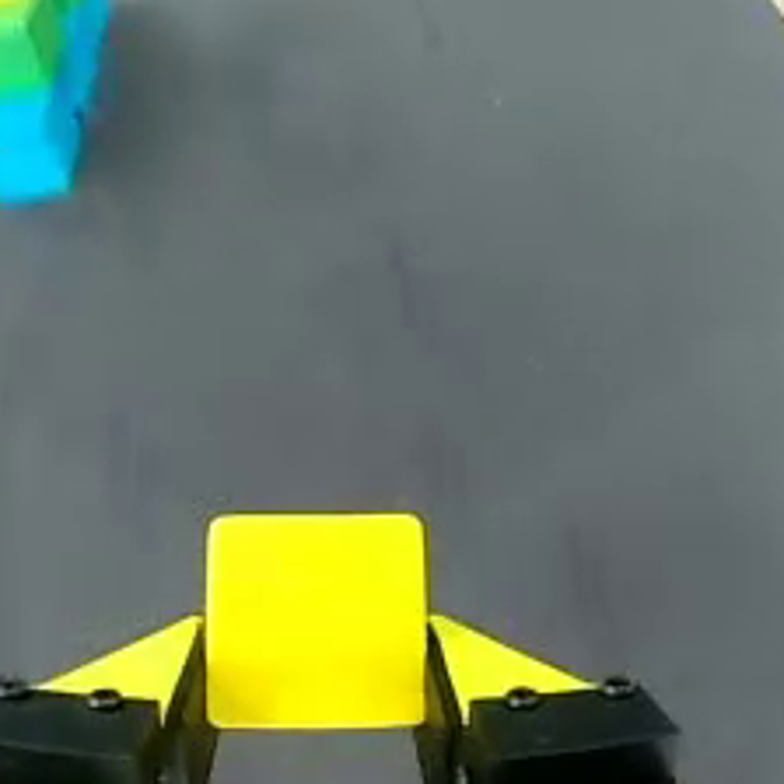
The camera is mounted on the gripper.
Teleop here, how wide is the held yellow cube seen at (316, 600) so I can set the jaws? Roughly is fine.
3cm
